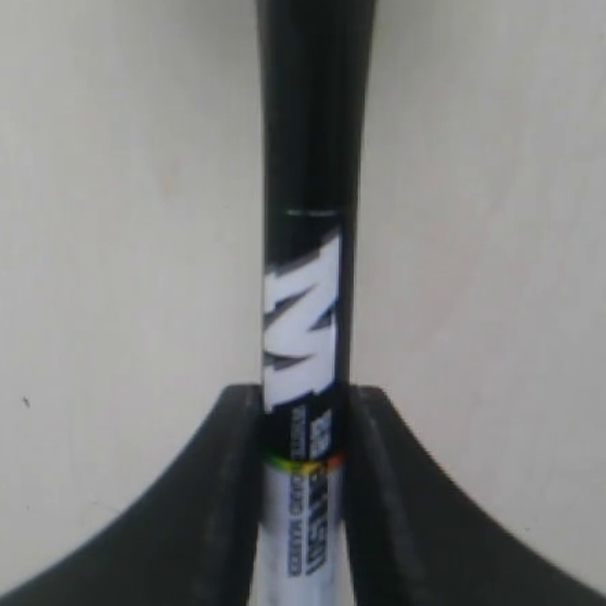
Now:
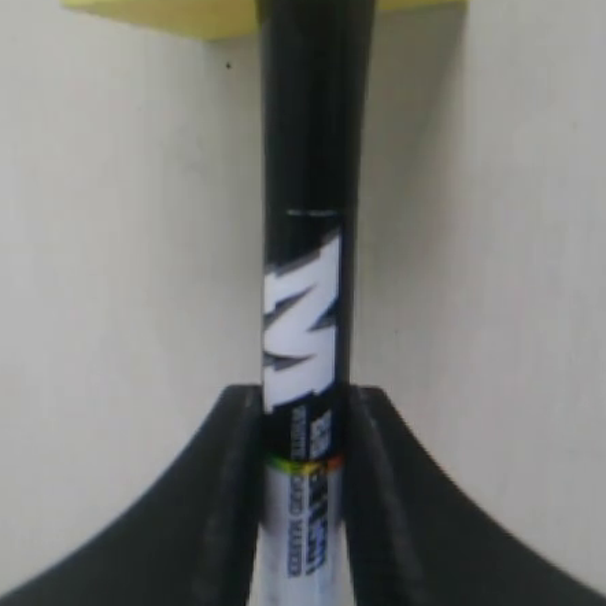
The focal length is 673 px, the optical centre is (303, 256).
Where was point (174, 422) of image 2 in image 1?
[117, 113]
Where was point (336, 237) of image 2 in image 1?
moved
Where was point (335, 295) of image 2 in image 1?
moved
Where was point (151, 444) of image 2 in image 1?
[88, 140]
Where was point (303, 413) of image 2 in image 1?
on the gripper
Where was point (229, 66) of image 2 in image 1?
out of view
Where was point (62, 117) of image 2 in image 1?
out of view
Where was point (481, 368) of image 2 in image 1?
[486, 45]
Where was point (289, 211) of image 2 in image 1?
moved
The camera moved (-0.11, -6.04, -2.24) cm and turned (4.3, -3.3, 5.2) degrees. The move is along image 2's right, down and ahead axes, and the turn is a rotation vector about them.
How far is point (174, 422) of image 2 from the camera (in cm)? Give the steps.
Same point in image 1: (117, 113)
Lens distortion: small
Corrected for the turn = (117, 113) rotated by (-4.3, 3.3, -5.2) degrees = (150, 182)
Shift in y = 182 − 422 = -240 px
Pixels from centre = 182 − 256 = -74 px
Depth = (focal length × move down − pixels from centre × move ahead) ÷ shift = (673 × (-6.04) − (-74) × (-2.24)) ÷ (-240) = (-4064.92 − 165.76) ÷ (-240) = -4230.68 ÷ (-240) = 17.6 cm
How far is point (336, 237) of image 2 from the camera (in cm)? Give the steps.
Same point in image 1: it moved, so can't triangulate
Depth by eye ≈ 8.9 cm
